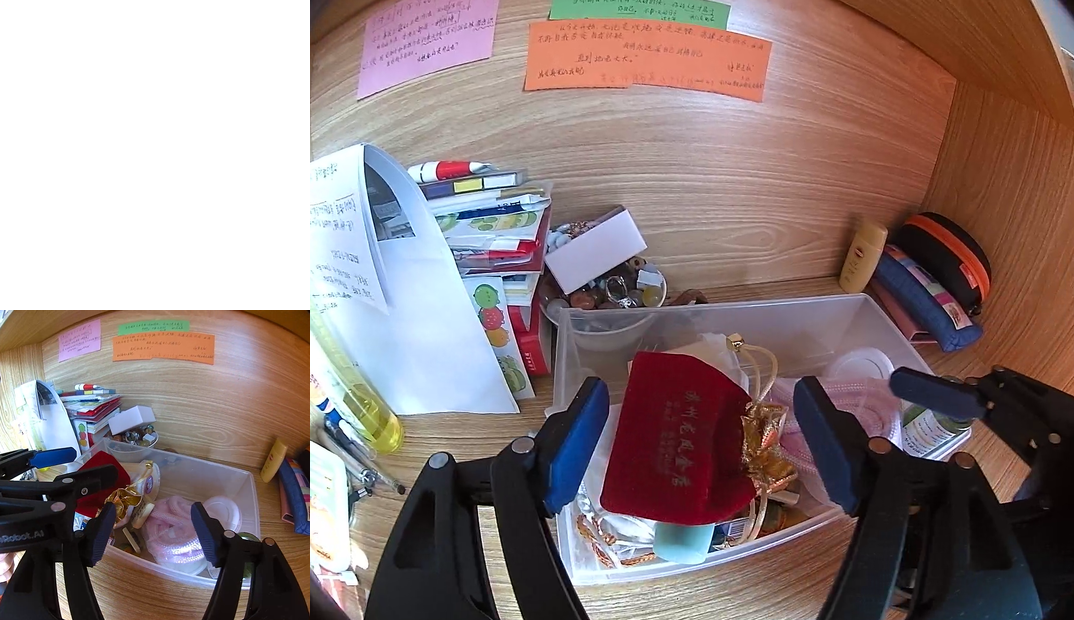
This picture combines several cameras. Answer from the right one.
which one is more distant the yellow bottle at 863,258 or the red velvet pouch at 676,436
The yellow bottle.
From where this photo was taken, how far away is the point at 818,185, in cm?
32.2 cm.
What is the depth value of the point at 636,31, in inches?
6.8 in.
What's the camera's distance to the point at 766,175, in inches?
11.7 in.
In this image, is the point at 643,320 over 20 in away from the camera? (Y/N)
N.
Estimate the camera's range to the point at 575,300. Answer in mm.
226 mm.
